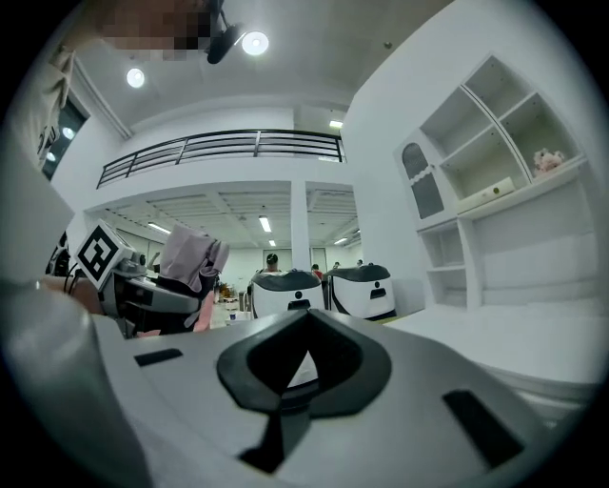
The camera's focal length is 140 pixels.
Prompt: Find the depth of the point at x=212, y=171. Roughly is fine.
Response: 184 cm

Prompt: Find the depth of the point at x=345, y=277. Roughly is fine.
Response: 117 cm

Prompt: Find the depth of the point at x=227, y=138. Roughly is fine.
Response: 211 cm

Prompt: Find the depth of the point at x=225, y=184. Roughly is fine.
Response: 192 cm

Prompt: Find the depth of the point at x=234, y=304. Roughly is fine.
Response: 442 cm

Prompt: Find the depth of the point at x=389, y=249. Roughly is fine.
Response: 142 cm

